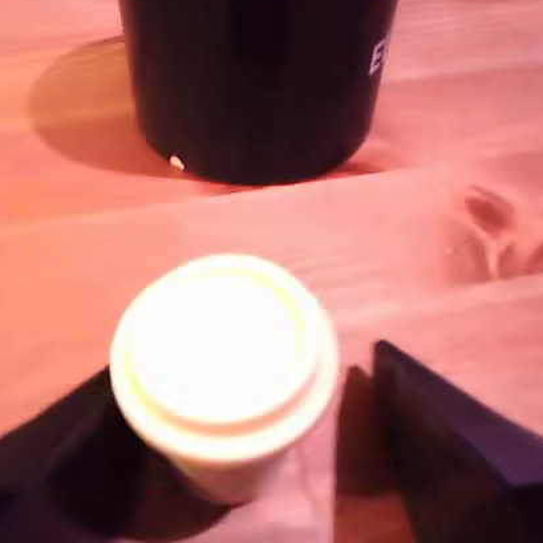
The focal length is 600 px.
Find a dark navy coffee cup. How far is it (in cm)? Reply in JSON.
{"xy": [258, 40], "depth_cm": 14.6}
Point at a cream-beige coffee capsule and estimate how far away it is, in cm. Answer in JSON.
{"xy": [222, 363], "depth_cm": 8.8}
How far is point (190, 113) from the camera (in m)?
0.167
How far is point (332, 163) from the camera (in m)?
0.182
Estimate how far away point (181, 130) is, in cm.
17.3
